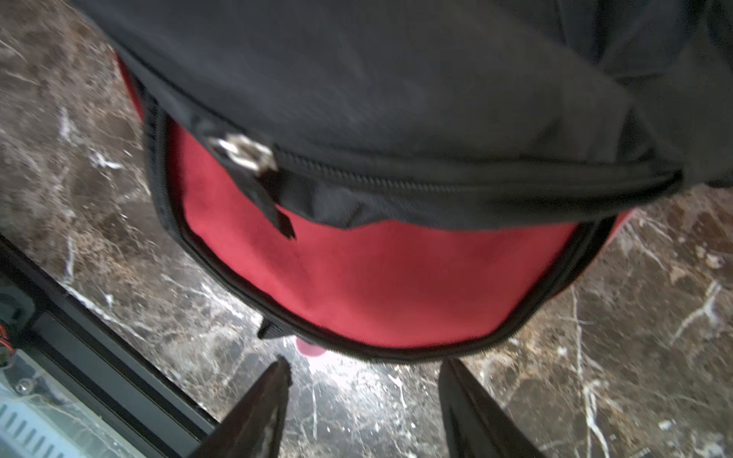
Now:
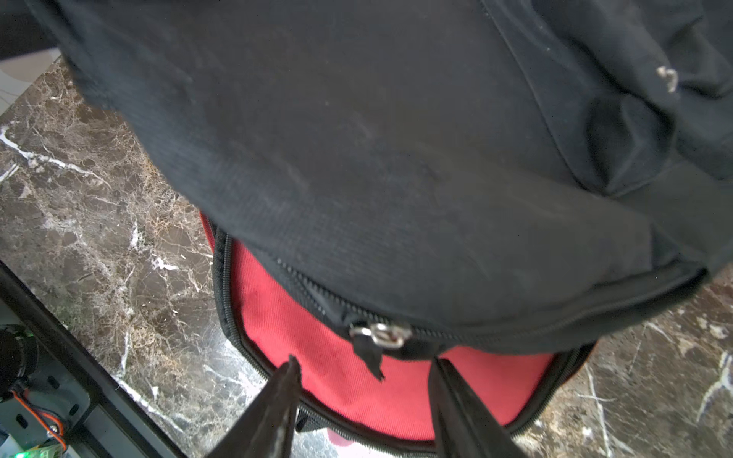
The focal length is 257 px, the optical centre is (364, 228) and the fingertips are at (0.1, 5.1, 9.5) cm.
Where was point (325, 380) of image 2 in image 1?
[285, 281]
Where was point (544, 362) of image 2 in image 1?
[535, 277]
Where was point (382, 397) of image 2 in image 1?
[350, 303]
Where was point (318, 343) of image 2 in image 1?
[278, 243]
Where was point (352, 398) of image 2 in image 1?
[317, 302]
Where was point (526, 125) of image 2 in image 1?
out of view
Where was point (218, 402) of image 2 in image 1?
[180, 312]
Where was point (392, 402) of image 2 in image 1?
[361, 309]
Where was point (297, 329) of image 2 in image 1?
[251, 224]
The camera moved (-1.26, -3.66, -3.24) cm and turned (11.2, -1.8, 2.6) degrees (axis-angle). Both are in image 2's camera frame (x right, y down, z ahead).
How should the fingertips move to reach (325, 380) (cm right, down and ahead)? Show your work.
In image 1: (285, 281)
Lens distortion: small, but non-square pixels can throw off triangulation
Depth by eye ~ 17.4 cm
Right of the camera ~ -2.6 cm
Down from the camera ~ 9.6 cm
From the fingertips = (right, down, depth) - fingertips = (-2.6, 9.6, 17.4) - (0.1, 5.1, 9.5) = (-2.7, 4.5, 7.9) cm
Between the fingers? no
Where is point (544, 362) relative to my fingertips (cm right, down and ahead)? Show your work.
In image 1: (535, 277)
Lens distortion: small, but non-square pixels can throw off triangulation
Depth by eye ~ 19.4 cm
Right of the camera ~ 13.6 cm
Down from the camera ~ 9.5 cm
From the fingertips = (right, down, depth) - fingertips = (13.6, 9.5, 19.4) - (0.1, 5.1, 9.5) = (13.5, 4.4, 9.9) cm
Between the fingers? no
